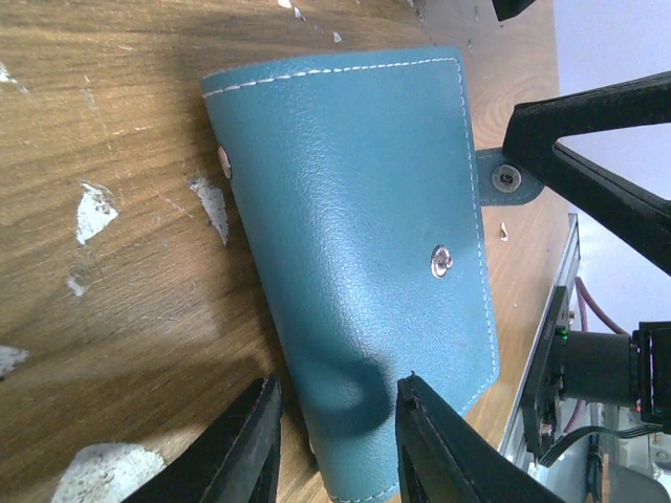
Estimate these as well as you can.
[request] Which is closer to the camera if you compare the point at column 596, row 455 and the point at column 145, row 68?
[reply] point at column 145, row 68
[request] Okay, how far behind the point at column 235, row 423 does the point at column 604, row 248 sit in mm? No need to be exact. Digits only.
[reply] 542
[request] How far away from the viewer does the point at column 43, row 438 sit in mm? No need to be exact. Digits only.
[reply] 62
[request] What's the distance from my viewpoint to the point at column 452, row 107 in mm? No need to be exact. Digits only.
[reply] 109
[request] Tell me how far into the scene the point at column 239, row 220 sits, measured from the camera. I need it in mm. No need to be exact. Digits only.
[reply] 93
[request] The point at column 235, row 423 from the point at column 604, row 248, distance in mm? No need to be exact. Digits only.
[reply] 690
